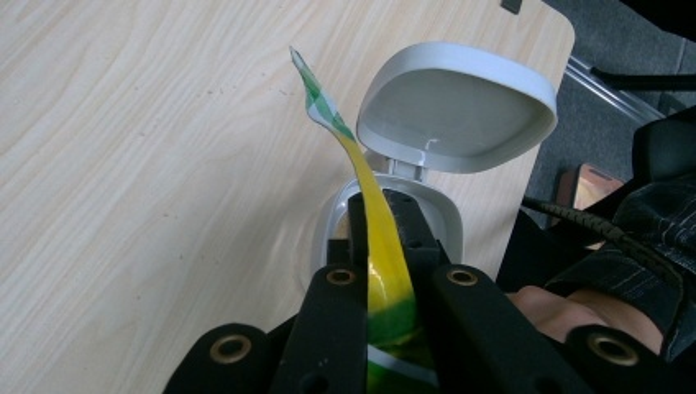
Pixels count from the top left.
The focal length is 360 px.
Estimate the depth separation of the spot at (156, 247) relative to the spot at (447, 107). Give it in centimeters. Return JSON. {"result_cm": 9.9}
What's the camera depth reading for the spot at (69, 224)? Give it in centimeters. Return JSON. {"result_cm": 24.0}
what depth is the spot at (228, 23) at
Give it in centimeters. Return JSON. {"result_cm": 29.8}
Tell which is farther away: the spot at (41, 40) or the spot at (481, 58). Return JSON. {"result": "spot at (41, 40)"}
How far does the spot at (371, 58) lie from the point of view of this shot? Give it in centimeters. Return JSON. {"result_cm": 32.2}
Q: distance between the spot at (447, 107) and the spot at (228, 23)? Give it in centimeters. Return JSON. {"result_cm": 23.2}
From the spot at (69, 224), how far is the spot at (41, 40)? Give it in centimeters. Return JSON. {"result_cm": 14.1}
